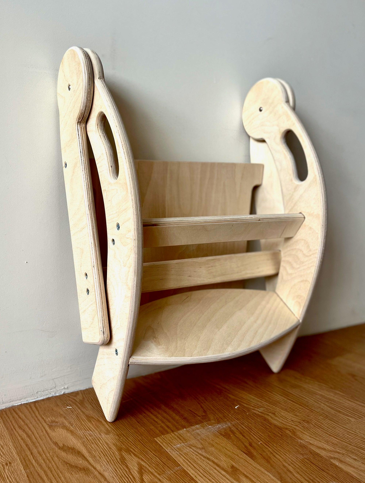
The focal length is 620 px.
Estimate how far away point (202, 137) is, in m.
1.362
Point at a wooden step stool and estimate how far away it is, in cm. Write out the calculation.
Location: (187, 238)
Endpoints: (86, 50), (271, 368)
Apparent size = √((271 − 86)² + (368 − 50)²) = 368 px
Physical size ≈ 71.1 cm
Depth = focal length × physical size ÷ apparent size = 620 × 71.1 ÷ 368 = 119.8 cm
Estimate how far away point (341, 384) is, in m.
1.303
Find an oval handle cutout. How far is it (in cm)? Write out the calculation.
Location: (108, 145)
Endpoints: (101, 112), (116, 179)
Apparent size = √((116 − 101)² + (179 − 112)²) = 69 px
Physical size ≈ 12.4 cm
Depth = focal length × physical size ÷ apparent size = 620 × 12.4 ÷ 69 = 111.4 cm
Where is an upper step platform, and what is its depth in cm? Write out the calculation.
Location: (209, 325)
Endpoints: (135, 338), (293, 313)
Apparent size = √((293 − 135)² + (338 − 313)²) = 160 px
Physical size ≈ 30.3 cm
Depth = focal length × physical size ÷ apparent size = 620 × 30.3 ÷ 160 = 117.4 cm
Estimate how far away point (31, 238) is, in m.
1.176
